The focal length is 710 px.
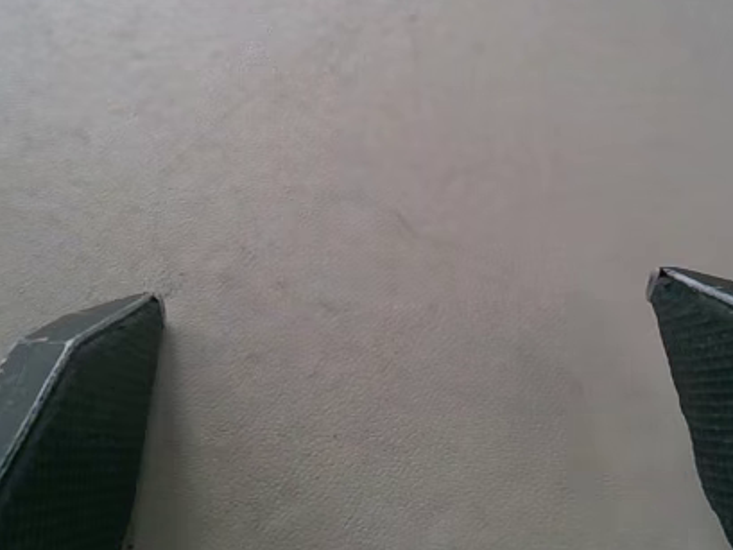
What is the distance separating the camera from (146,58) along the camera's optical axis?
132mm

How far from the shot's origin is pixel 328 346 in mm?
106

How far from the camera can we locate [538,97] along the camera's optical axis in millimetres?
148

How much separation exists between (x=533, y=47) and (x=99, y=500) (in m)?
0.130

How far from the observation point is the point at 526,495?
0.322 ft

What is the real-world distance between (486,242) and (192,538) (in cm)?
6.7

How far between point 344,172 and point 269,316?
32mm

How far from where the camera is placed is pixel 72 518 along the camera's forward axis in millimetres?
69

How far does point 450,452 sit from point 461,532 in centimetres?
1.1

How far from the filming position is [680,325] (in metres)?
0.094

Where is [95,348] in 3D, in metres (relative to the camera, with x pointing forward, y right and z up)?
(0.076, -0.029, -0.008)

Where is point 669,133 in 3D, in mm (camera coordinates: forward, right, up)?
(149, 63, 30)

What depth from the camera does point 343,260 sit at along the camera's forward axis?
11.5 centimetres

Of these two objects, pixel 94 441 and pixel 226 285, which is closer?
pixel 94 441

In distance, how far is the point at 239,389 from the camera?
0.329ft

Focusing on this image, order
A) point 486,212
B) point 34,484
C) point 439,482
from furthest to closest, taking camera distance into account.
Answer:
point 486,212
point 439,482
point 34,484

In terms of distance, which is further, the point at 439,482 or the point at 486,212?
the point at 486,212

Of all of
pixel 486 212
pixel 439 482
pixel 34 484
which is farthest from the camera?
pixel 486 212

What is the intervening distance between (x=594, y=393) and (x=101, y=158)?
8.8 cm

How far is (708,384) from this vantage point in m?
0.087

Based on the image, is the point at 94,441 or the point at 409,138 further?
the point at 409,138

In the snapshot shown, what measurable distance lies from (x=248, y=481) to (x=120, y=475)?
0.065 feet

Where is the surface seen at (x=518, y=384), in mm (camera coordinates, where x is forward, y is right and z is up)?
(107, 23, -16)
